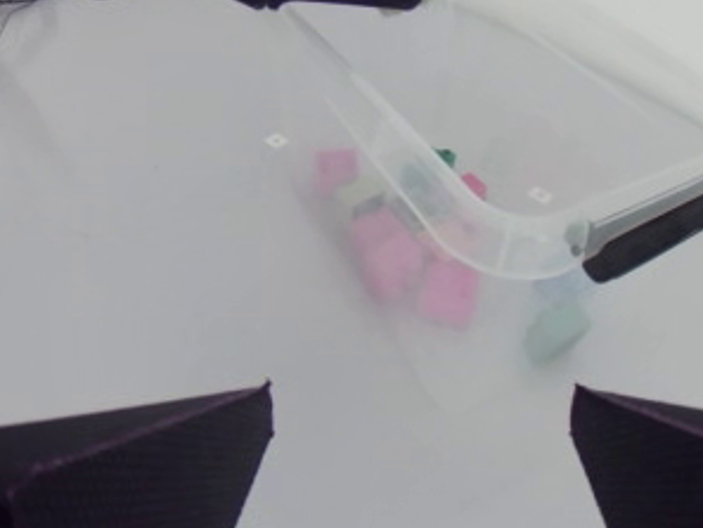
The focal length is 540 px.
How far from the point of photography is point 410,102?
441 millimetres

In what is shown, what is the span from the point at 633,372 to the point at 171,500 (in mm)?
321

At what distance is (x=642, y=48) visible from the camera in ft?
0.84

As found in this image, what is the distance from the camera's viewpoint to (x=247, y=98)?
518 millimetres

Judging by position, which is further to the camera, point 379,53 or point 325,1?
point 379,53

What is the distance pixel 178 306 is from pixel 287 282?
0.08 meters

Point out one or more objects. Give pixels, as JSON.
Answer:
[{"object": "container", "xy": [498, 230]}]

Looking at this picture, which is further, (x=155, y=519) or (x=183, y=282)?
(x=183, y=282)

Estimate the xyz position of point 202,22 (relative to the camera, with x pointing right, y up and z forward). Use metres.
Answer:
(-0.208, 0.319, 0.654)

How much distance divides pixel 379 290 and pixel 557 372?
0.12 meters

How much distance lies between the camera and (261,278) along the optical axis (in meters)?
0.37

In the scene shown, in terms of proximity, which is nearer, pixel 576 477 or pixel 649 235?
pixel 649 235

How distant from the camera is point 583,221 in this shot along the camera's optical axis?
0.544 feet

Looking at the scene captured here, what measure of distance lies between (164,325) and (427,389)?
17.5 cm

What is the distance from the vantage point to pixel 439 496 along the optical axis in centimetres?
26.7

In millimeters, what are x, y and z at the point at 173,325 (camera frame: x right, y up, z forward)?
(-118, -40, 341)

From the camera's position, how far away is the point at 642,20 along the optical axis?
0.51 meters

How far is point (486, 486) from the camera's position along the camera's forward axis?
0.27m
